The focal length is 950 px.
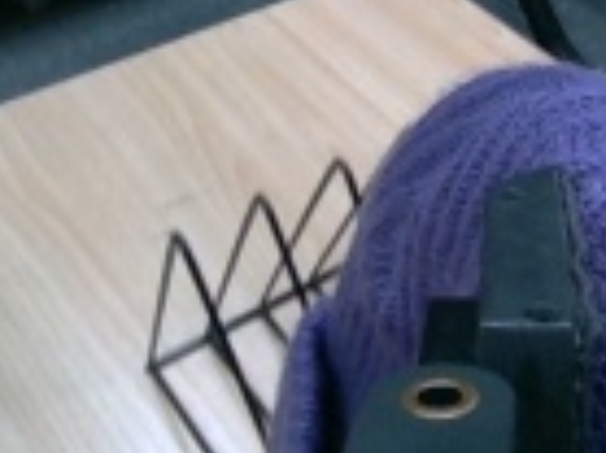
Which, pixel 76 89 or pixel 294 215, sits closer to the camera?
pixel 294 215

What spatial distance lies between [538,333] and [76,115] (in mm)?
612

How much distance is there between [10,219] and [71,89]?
0.398ft

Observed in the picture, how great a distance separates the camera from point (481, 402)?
0.068 meters

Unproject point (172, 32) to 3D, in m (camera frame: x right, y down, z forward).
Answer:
(-0.218, -0.343, 1.754)

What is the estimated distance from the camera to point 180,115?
65.2 centimetres

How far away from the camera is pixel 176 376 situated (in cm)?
50.7

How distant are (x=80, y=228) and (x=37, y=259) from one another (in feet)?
0.097

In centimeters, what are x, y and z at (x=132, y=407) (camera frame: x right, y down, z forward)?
(-7.8, 8.8, 49.8)

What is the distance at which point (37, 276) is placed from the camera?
0.564 m

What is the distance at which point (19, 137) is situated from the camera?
0.649m

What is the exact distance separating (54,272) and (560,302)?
20.10 inches

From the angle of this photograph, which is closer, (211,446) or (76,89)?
(211,446)

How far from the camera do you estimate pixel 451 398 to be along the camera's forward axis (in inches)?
2.78

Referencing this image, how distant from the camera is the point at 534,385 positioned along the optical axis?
7.6 centimetres

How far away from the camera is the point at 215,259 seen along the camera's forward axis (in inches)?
22.03

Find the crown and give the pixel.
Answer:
[534,124]
